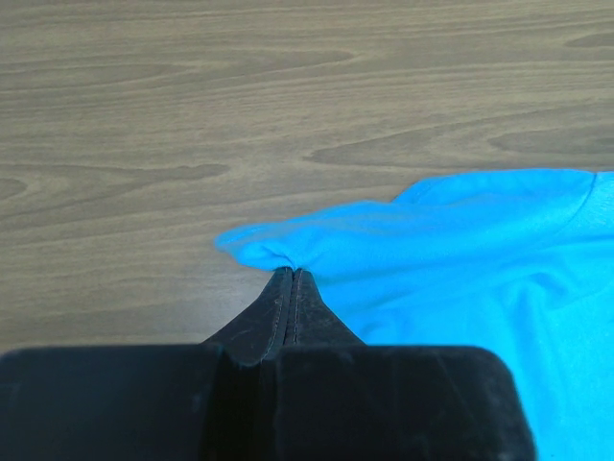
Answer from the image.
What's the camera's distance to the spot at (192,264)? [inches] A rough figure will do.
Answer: 9 inches.
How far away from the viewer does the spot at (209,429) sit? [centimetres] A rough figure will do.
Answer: 4 centimetres.
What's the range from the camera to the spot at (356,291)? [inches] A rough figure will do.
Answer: 9 inches.
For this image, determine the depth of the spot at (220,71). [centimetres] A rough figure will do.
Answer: 26 centimetres.
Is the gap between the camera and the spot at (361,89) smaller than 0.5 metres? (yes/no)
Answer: Yes.
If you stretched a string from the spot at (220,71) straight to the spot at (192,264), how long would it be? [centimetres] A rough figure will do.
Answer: 13 centimetres.
